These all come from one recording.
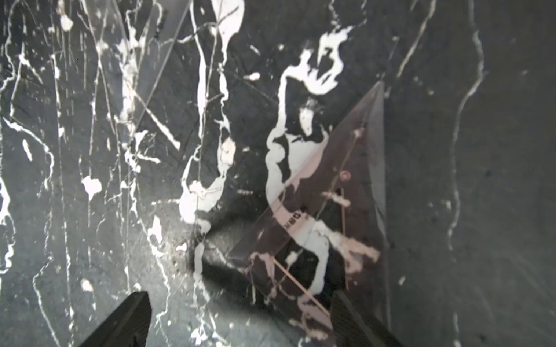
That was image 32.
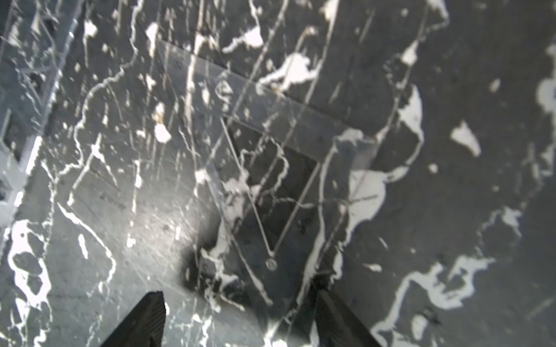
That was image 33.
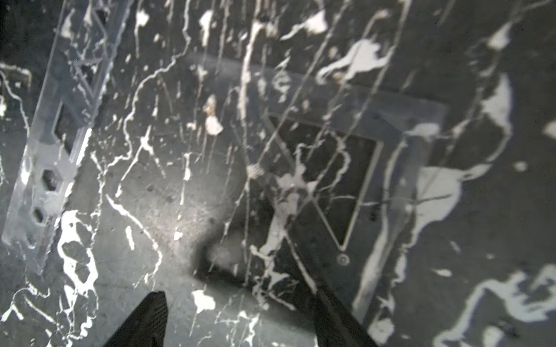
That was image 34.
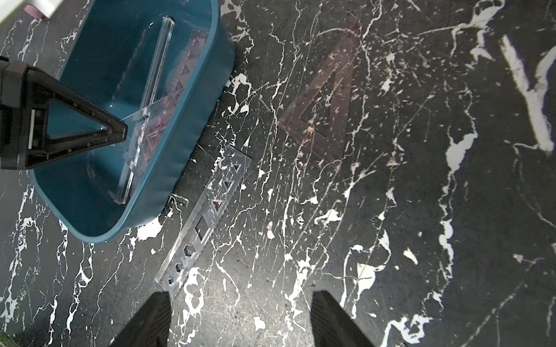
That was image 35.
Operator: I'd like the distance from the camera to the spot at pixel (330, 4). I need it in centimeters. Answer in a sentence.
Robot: The distance between the lens and the spot at pixel (330, 4) is 23.9cm.
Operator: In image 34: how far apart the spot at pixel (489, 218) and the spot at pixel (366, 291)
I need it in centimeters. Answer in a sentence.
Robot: The actual distance between the spot at pixel (489, 218) and the spot at pixel (366, 291) is close to 4.6cm.
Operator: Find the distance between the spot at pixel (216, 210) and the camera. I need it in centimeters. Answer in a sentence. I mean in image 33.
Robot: The distance between the lens and the spot at pixel (216, 210) is 10.0cm.
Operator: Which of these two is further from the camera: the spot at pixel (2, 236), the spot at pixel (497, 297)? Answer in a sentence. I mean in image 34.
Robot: For the spot at pixel (2, 236) versus the spot at pixel (497, 297), the deeper object is the spot at pixel (2, 236).
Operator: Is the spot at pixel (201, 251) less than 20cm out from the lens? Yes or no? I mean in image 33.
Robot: yes
